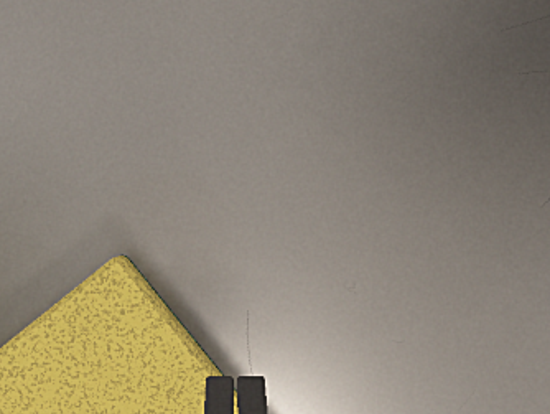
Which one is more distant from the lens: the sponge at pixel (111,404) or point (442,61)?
point (442,61)
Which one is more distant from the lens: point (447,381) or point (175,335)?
point (447,381)
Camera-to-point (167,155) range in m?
0.228
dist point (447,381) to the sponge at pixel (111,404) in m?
0.134
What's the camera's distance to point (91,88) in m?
0.224
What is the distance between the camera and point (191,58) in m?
0.231
